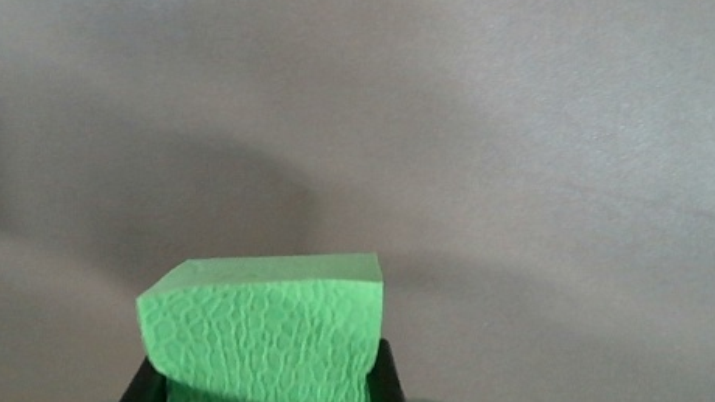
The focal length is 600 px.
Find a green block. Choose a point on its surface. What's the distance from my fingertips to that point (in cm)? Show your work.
Where the fingertips would meet: pixel (271, 365), depth ≈ 16.4 cm
Green block: pixel (261, 345), depth ≈ 13.3 cm
Forward = object depth − fingertip depth = 13.3 − 16.4 = -3.1 cm
Right of the fingertips ≈ 0.0 cm
Down from the fingertips ≈ -1.6 cm
Straight-line distance = √(forward² + right² + down²) = √((-3.1)² + 0.0² + (-1.6)²) = 3.5 cm
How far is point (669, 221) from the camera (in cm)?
22.3
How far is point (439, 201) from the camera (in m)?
0.235
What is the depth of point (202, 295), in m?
0.133
